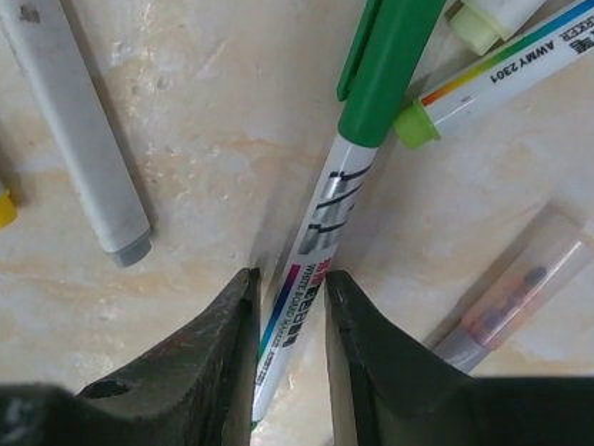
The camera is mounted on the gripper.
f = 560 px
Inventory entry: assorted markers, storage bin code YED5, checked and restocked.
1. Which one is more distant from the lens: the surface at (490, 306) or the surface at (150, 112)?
surface at (490, 306)
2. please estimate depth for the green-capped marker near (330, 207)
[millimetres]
131
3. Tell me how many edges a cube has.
12 edges
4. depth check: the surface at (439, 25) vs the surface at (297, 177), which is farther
surface at (297, 177)
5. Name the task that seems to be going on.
Picking up a pen
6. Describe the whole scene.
Several markers and pens lie scattered on a pale, marbled surface. A white pen with a dark green cap runs diagonally through the middle, with its lower part between two black gripper fingers. Other white-bodied markers with differently coloured ends lie around it, some cut off by the edges of the photo.
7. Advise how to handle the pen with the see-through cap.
Grip it gently around the barrel so that the clear cap isn't squeezed or pulled off.
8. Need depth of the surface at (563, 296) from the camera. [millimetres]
154
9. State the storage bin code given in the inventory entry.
YED5
